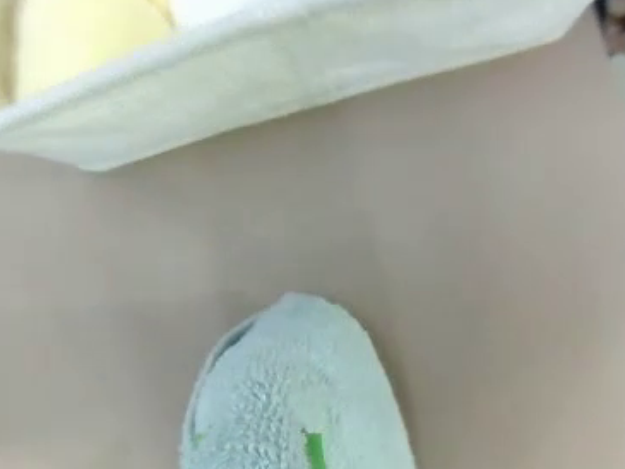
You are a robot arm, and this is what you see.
From where the camera stands, is the surface at (524, 23) or the surface at (584, 149) closer?
A: the surface at (524, 23)
B: the surface at (584, 149)
Answer:
A
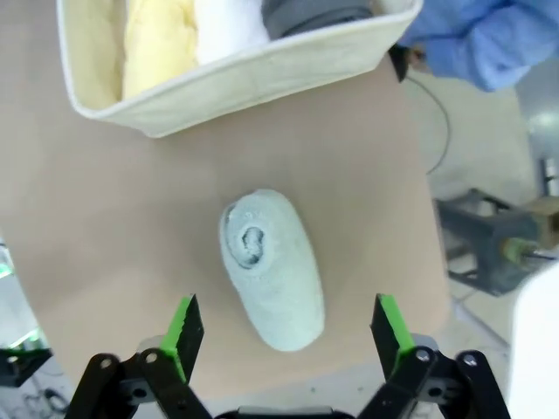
From where the camera stands, is the cone at (272, 271) or the surface at (516, 209) closer?
A: the cone at (272, 271)
B: the surface at (516, 209)
Answer:
A
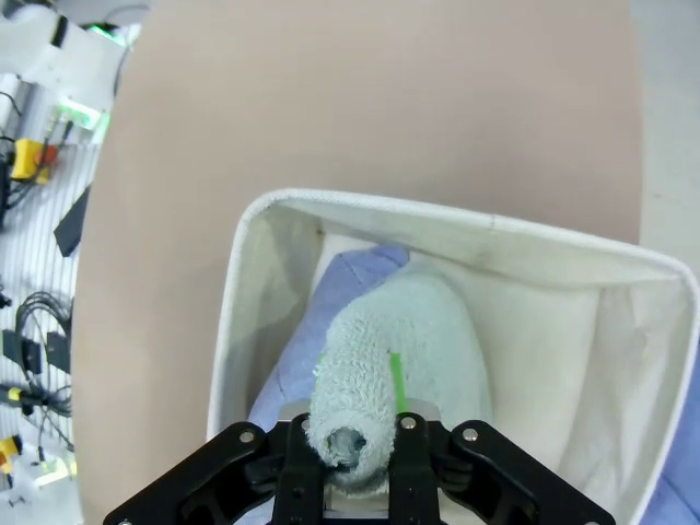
From where the camera stands, is the surface at (20, 394) or the surface at (667, 168) closer?
A: the surface at (667, 168)
B: the surface at (20, 394)
Answer:
B
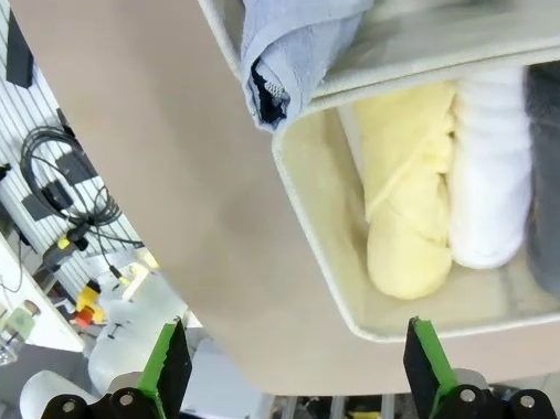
From where the camera stands, is the surface at (16, 374) or the yellow towel at (408, 196) closer?
A: the yellow towel at (408, 196)
B: the surface at (16, 374)
Answer:
A
